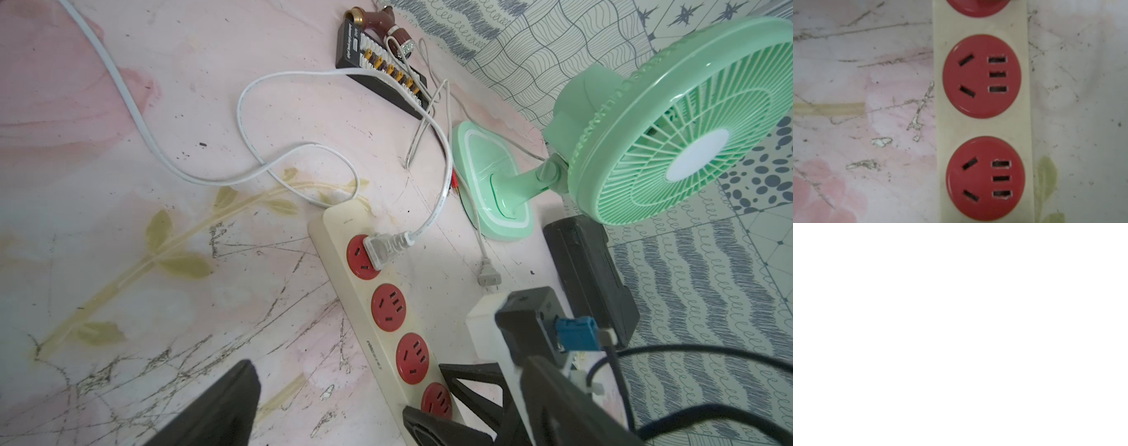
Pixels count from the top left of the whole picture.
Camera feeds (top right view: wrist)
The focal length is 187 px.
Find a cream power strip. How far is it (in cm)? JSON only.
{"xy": [983, 127], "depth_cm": 8.9}
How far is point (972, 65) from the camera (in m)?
0.087
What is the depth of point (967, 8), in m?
0.087
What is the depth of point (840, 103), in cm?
11.8
